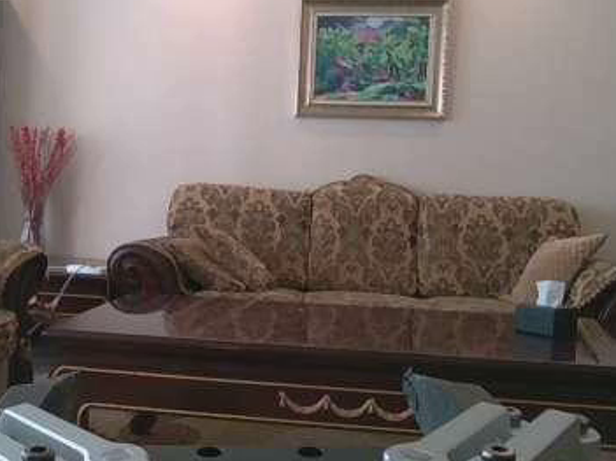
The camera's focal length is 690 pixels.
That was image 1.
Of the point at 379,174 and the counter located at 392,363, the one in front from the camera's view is the counter located at 392,363.
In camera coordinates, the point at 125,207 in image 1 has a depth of 3.87 m.
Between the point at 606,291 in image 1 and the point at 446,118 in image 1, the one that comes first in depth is the point at 606,291 in image 1.
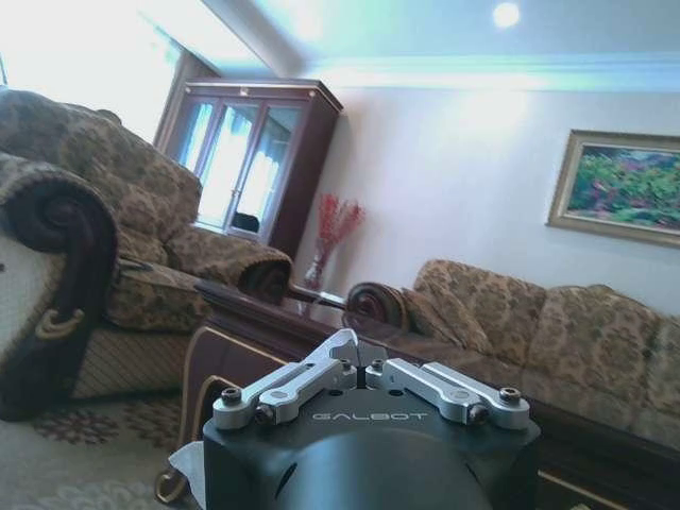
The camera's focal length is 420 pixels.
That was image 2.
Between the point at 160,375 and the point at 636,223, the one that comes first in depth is the point at 160,375.
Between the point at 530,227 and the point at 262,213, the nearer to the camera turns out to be the point at 530,227.
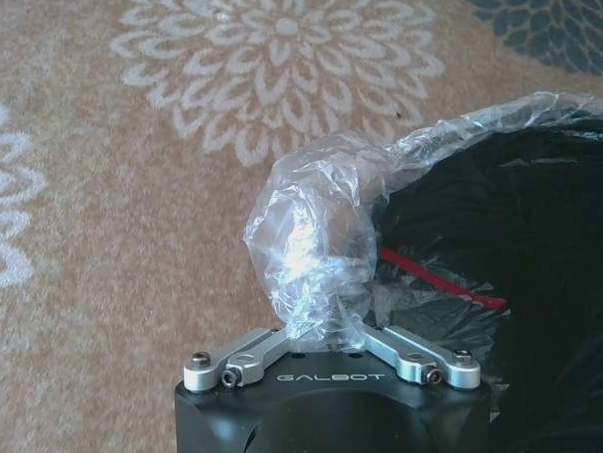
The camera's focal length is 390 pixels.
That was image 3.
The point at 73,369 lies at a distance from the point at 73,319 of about 0.05 m.
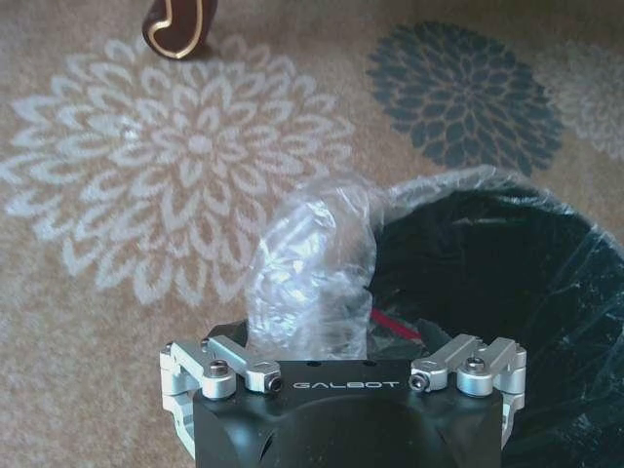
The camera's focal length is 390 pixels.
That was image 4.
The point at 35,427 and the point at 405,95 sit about 0.65 m from each other.
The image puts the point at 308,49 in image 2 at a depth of 3.68 m.
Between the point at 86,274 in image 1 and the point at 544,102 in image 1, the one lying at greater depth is the point at 544,102 in image 1.
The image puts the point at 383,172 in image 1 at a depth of 3.84 m.
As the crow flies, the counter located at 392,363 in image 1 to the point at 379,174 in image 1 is 2.24 m.
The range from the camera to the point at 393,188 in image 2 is 3.22 m.
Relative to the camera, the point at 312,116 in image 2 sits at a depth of 3.27 m.
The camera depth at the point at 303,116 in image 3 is 0.50 m.
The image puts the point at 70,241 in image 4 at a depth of 0.43 m.
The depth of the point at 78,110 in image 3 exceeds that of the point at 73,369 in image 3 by 0.08 m.
